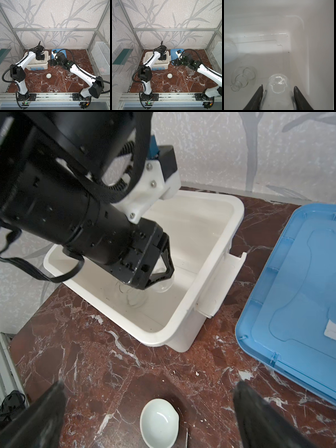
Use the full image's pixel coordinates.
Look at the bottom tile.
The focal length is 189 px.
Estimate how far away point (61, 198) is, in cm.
13.9
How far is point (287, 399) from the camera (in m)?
0.281
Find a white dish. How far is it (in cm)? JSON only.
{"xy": [158, 421], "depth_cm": 31.6}
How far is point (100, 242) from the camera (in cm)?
17.6
